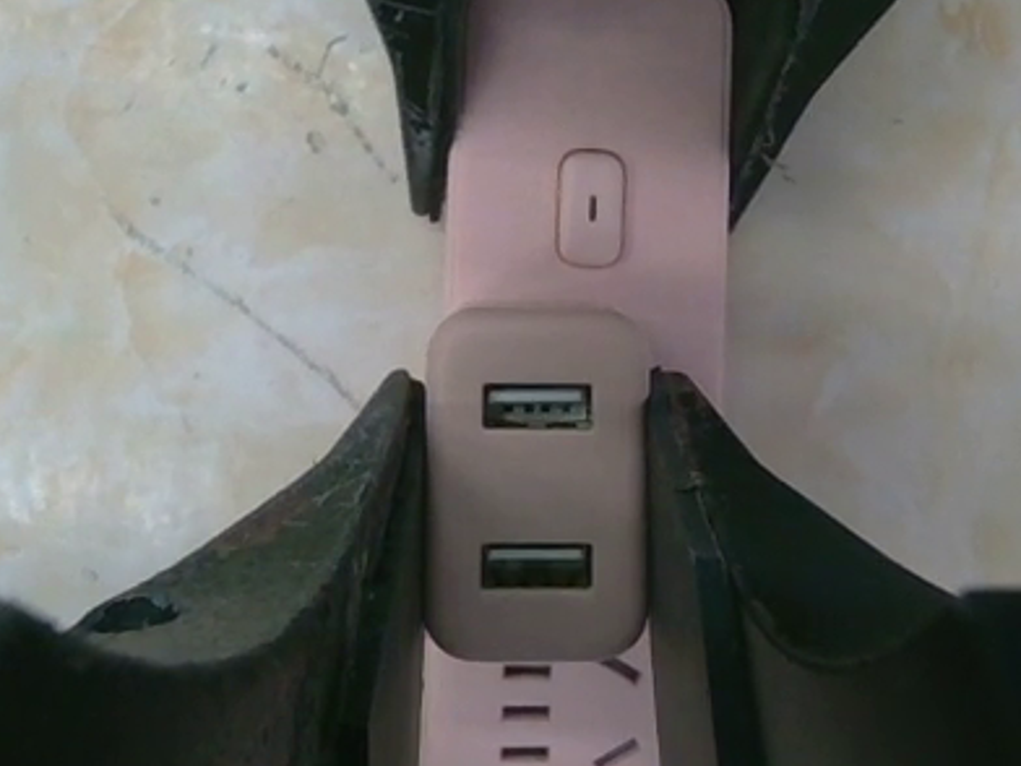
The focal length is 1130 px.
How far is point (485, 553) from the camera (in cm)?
12.6
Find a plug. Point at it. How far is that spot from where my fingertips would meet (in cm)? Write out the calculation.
Where the fingertips would meet: pixel (554, 395), depth ~ 14.9 cm
Plug: pixel (535, 506), depth ~ 12.6 cm
Ahead = object depth - fingertip depth = 12.6 - 14.9 = -2.3 cm
Right of the fingertips ~ -0.2 cm
Down from the fingertips ~ 0.9 cm
Distance = sqrt(ahead**2 + right**2 + down**2) = sqrt((-2.3)**2 + (-0.2)**2 + 0.9**2) = 2.5 cm
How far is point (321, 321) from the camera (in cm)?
20.0
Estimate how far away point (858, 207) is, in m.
0.21
